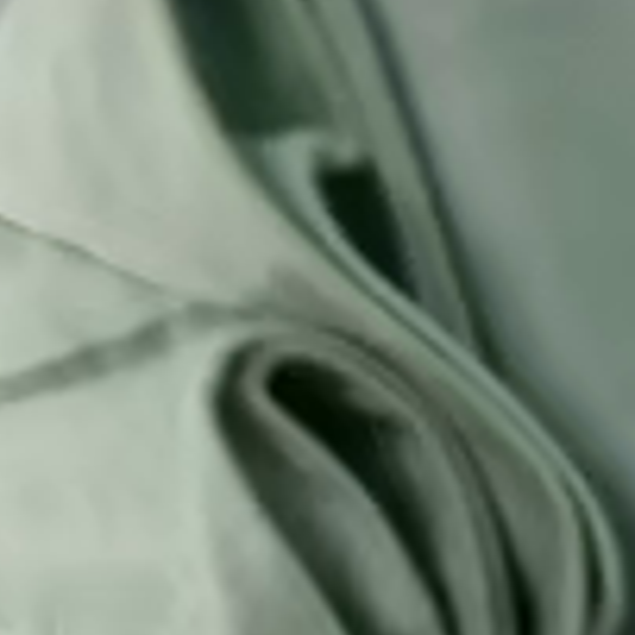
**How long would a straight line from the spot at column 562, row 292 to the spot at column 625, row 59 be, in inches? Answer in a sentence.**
The distance of the spot at column 562, row 292 from the spot at column 625, row 59 is about 1.1 in.

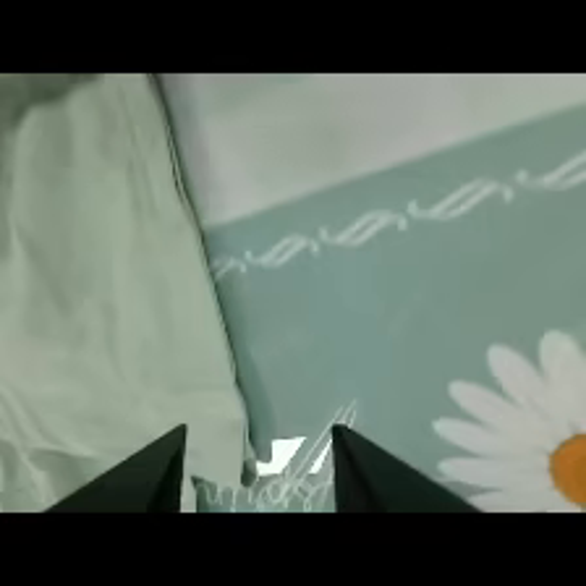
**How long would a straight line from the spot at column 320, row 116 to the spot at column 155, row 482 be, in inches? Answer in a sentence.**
The distance of the spot at column 320, row 116 from the spot at column 155, row 482 is about 5.6 in.

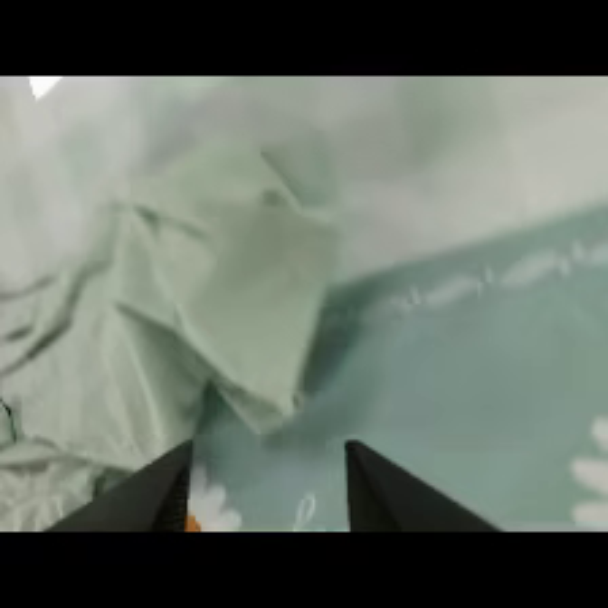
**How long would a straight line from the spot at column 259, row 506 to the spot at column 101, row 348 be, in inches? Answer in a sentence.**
The distance of the spot at column 259, row 506 from the spot at column 101, row 348 is about 6.2 in.

